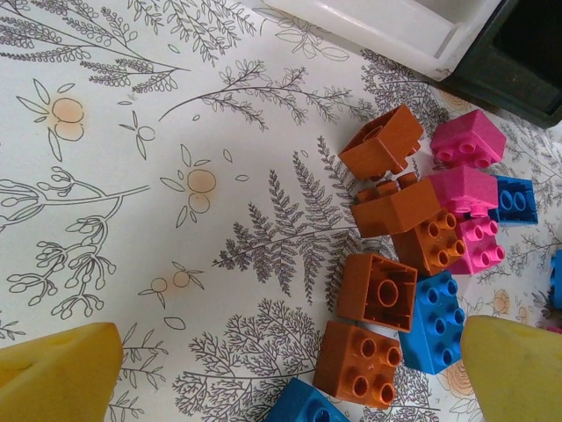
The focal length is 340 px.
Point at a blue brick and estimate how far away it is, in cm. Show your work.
Position in the image: (432, 346)
Edges: (427, 372), (436, 274)
Apparent size = √((436 - 427)² + (372 - 274)²) = 98 px
Actual size ≈ 5.1 cm
Distance = focal length · actual size / apparent size = 340 · 5.1 / 98 = 17.7 cm
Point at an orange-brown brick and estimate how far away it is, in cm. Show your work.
Position in the image: (379, 149)
Edges: (351, 172), (417, 122)
Apparent size = √((417 - 351)² + (172 - 122)²) = 83 px
Actual size ≈ 4.3 cm
Distance = focal length · actual size / apparent size = 340 · 4.3 / 83 = 17.6 cm
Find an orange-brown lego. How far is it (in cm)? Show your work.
Position in the image: (360, 360)
Edges: (320, 355), (394, 374)
Apparent size = √((394 - 320)² + (374 - 355)²) = 76 px
Actual size ≈ 3.6 cm
Distance = focal length · actual size / apparent size = 340 · 3.6 / 76 = 16.1 cm
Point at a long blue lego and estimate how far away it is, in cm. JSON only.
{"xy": [515, 210], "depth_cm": 23.4}
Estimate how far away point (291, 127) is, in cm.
18.0
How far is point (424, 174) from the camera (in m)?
0.22
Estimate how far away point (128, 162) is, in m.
0.14
